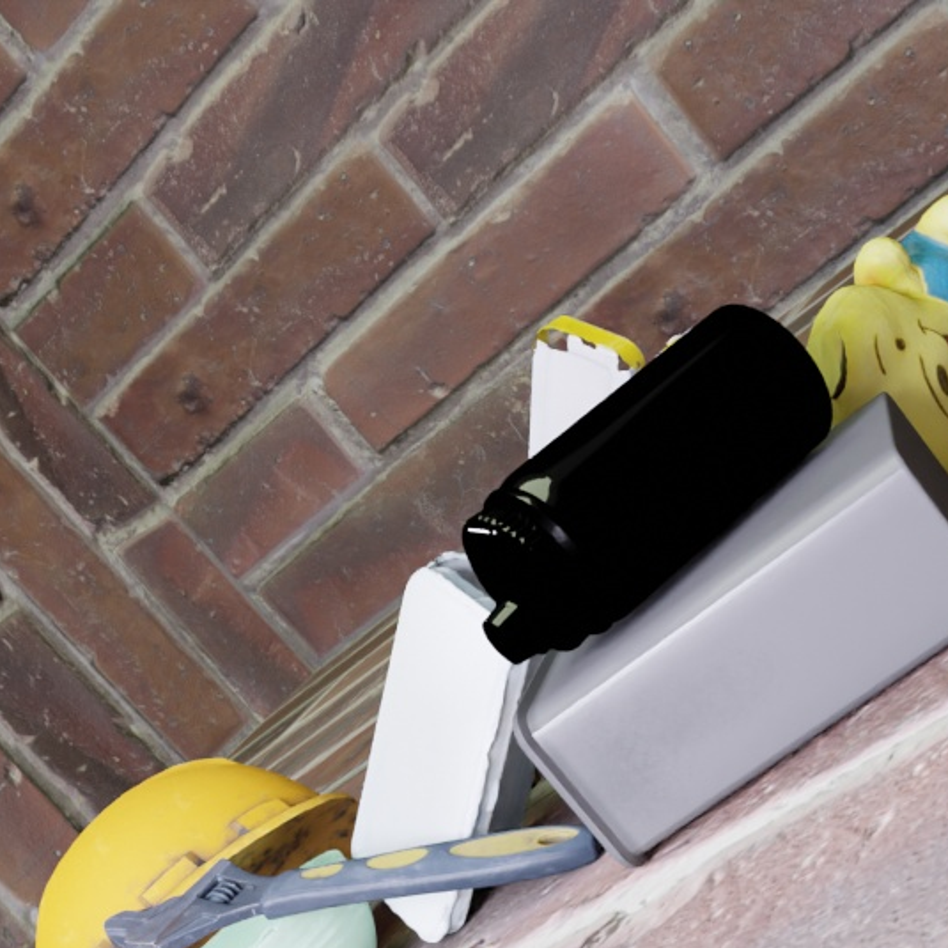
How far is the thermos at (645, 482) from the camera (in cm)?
78.1
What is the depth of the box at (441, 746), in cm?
93.4
